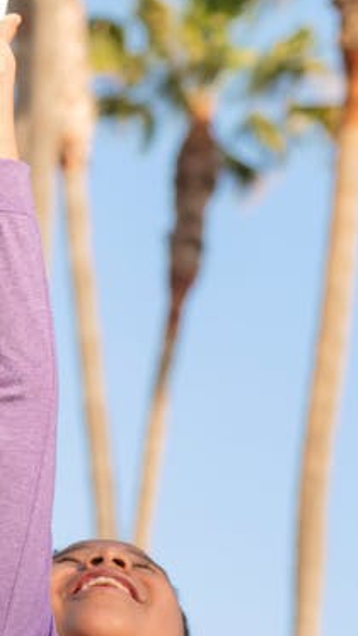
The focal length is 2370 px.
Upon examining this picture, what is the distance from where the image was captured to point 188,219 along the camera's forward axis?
2575 cm

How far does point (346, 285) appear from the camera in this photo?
20448mm

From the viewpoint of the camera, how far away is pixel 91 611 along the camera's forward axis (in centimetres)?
288

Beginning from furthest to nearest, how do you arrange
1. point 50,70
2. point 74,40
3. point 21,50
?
1. point 74,40
2. point 21,50
3. point 50,70

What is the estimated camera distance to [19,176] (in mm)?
2761

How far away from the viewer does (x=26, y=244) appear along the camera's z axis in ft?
8.87

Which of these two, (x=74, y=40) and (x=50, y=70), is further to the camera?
(x=74, y=40)

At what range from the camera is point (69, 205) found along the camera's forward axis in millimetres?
22961

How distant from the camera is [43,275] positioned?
2.74 metres

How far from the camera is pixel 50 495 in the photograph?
8.69ft

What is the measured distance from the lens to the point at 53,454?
2668 mm

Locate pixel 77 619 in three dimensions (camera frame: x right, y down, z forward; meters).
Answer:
(-0.12, 0.37, 2.88)

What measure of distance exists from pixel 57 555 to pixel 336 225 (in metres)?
17.5

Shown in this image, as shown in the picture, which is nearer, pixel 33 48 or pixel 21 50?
pixel 33 48

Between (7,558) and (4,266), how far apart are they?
335 mm

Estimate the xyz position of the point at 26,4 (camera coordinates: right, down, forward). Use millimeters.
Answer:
(-1168, -2400, 18201)

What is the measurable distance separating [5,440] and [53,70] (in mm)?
12968

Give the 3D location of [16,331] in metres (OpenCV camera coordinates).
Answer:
(-0.18, 0.02, 2.66)

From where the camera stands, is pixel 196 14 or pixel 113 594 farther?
pixel 196 14

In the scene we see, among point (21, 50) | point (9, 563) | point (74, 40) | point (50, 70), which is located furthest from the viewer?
point (74, 40)

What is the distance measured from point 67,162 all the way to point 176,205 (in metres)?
2.89

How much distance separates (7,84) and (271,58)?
75.9ft

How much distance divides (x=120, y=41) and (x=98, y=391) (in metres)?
4.92
